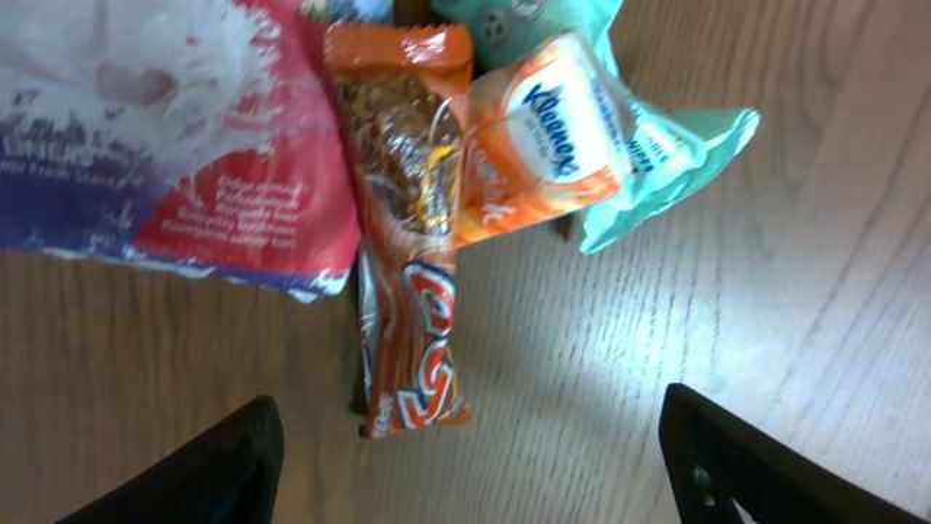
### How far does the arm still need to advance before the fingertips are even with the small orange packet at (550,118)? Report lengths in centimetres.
7.8 cm or so.

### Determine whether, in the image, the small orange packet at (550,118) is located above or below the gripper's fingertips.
The small orange packet at (550,118) appears above the gripper's fingertips in the image.

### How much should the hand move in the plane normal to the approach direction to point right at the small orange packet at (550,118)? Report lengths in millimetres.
Move 27 mm right and 50 mm up.

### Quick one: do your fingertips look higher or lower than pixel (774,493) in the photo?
In the photo, the fingertips appear higher than pixel (774,493).

